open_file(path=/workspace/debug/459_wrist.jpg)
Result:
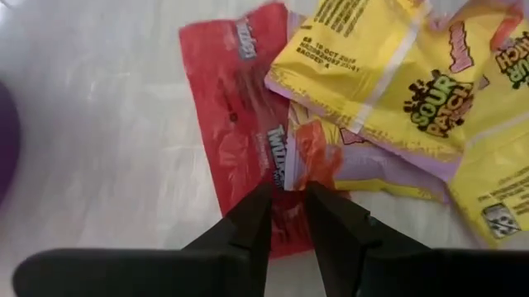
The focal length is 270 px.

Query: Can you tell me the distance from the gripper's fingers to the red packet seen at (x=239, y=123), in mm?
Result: 39
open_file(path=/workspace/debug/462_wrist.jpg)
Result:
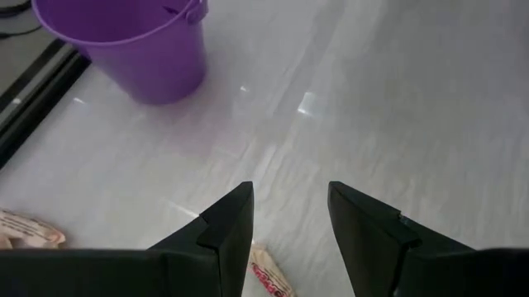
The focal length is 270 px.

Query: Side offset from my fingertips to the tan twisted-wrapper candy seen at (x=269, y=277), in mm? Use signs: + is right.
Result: -8
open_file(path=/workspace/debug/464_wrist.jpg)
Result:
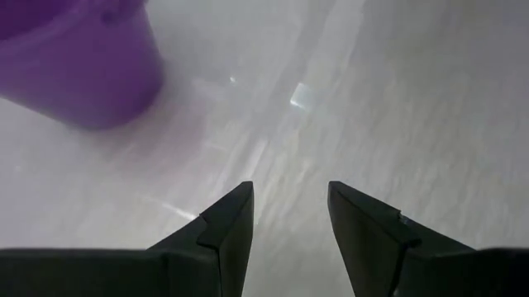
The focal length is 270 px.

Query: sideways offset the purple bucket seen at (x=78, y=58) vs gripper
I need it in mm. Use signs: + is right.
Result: -116
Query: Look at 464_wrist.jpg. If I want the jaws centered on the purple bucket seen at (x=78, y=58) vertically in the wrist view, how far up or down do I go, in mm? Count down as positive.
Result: -54
